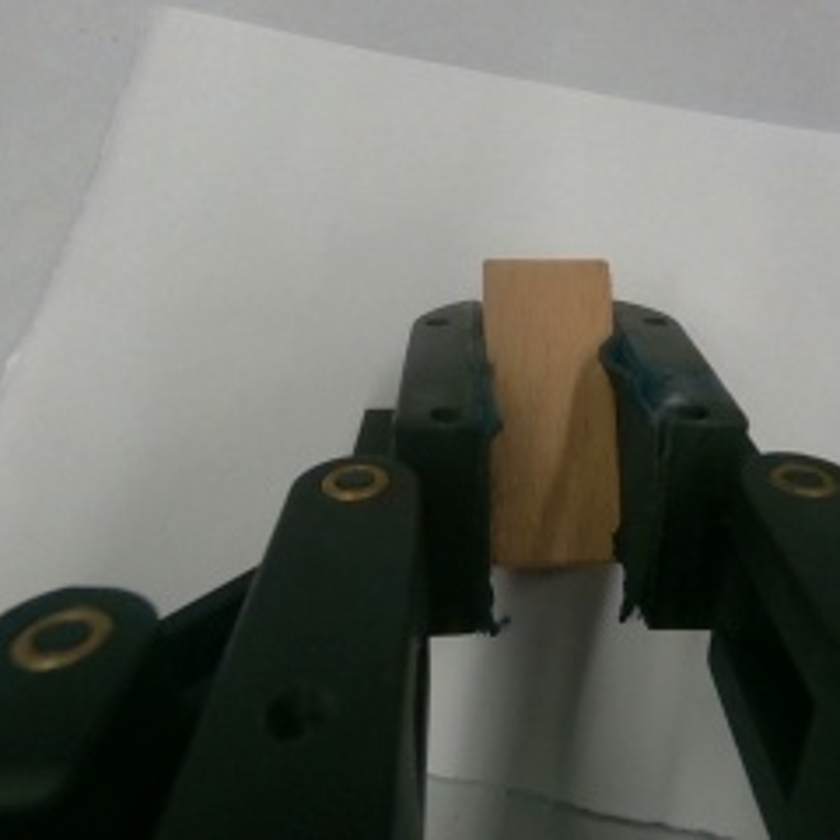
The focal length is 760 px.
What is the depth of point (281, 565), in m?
0.07
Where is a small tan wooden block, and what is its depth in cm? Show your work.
Position in the image: (547, 295)
Edges: (546, 262), (556, 566)
Apparent span = sqrt((556 - 546)^2 + (566 - 262)^2) = 304 px
True span ≈ 3.9 cm
Depth = focal length * true span / apparent span = 760 * 3.9 / 304 = 9.8 cm
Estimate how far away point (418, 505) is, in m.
0.07
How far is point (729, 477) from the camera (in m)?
0.08
